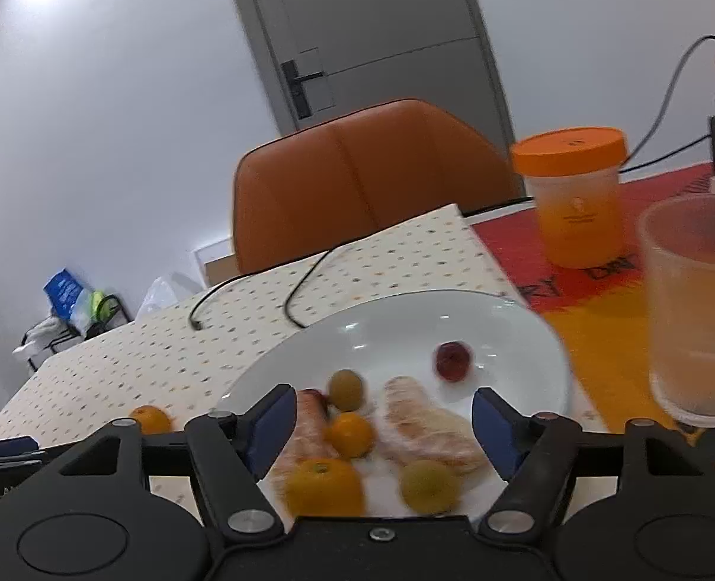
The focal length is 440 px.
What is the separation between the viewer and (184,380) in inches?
15.32

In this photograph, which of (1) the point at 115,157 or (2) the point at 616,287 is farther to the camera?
(1) the point at 115,157

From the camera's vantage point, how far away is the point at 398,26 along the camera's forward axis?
146.2 cm

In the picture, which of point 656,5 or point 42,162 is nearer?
point 656,5

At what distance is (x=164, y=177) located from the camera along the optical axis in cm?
168.3

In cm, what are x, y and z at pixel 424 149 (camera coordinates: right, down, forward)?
(11.1, -23.8, 71.7)

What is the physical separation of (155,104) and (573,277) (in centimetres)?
174.9

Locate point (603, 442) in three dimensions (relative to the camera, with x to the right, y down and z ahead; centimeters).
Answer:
(5.1, 3.2, 7.8)

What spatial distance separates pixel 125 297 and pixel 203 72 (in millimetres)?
1074

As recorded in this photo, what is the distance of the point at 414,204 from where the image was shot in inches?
28.84

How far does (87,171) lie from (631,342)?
204.4 centimetres

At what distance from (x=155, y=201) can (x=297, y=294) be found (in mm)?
1521

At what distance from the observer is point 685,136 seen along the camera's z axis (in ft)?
2.109

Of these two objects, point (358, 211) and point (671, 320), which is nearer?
point (671, 320)

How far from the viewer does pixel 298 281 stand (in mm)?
517

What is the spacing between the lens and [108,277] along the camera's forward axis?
1.848 meters

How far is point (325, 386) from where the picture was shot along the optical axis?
0.295 metres
